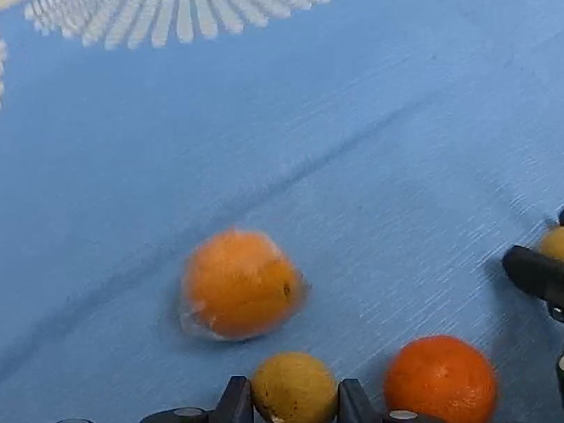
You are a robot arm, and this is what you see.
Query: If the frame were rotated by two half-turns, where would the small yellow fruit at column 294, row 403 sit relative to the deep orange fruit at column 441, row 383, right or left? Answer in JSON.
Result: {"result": "left"}
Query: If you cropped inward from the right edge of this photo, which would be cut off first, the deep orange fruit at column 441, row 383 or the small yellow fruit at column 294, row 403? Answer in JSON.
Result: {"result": "the deep orange fruit"}
